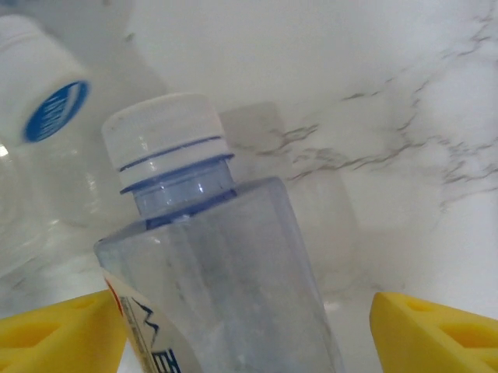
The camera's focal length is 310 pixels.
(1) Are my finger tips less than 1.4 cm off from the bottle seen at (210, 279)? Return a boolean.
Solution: false
